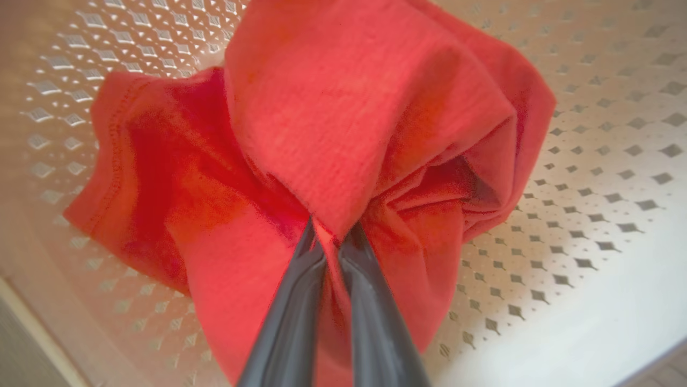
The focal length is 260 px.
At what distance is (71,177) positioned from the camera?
13.6 cm

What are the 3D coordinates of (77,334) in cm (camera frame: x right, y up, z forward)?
(-12.6, -7.1, 11.8)

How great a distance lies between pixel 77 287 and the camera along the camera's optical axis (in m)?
0.13

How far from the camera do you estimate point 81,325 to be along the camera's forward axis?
12.1 cm

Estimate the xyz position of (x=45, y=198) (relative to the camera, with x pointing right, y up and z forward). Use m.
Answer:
(-0.148, -0.007, 0.124)

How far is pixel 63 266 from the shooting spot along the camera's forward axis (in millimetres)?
125

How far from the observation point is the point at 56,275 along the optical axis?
0.12 meters

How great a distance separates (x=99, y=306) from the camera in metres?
0.13

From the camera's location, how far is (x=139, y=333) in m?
0.14

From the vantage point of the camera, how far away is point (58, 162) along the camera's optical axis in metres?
0.13

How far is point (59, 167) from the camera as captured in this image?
13.1cm

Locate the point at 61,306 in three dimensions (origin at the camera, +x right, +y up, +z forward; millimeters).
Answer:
(-133, -58, 118)
